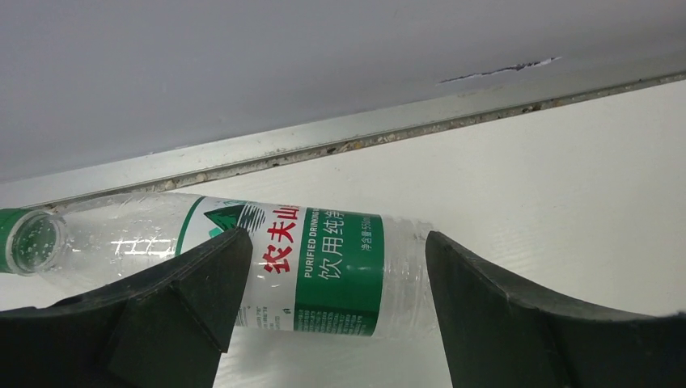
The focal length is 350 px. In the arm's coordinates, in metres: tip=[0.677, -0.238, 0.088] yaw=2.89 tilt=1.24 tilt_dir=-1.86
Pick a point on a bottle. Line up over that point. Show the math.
Bottle: pixel (339, 278)
Going straight down, the gripper lands at: (336, 239)
Gap right in the picture ~ 0.001 m
Gap up in the picture ~ -0.017 m
Picture right, in the arm's axes = (cos(yaw), sin(yaw)) = (cos(2.89), sin(2.89)) = (-0.969, 0.249)
Picture up, in the arm's axes = (-sin(yaw), cos(yaw)) = (-0.249, -0.969)
Move = gap right * picture right + gap up * picture up = 0.001 * (-0.969, 0.249) + (-0.017) * (-0.249, -0.969) = (0.003, 0.017) m
Target = tip + move = (0.677, -0.238) + (0.003, 0.017) = (0.680, -0.221) m
Distance to move = sqrt(0.003**2 + 0.017**2) = 0.017 m
Already lined up (within 0.02 m)? 0.017 < 0.02, so yes
